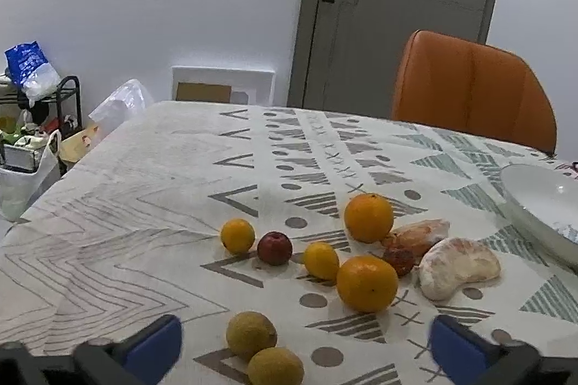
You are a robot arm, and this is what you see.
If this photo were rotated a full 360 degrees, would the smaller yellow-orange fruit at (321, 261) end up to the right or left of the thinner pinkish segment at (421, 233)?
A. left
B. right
A.

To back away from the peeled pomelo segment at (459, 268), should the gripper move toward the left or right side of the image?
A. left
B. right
A.

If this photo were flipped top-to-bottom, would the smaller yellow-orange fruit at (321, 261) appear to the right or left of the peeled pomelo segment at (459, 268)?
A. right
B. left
B.

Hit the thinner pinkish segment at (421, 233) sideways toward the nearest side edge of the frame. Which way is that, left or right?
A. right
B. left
A.

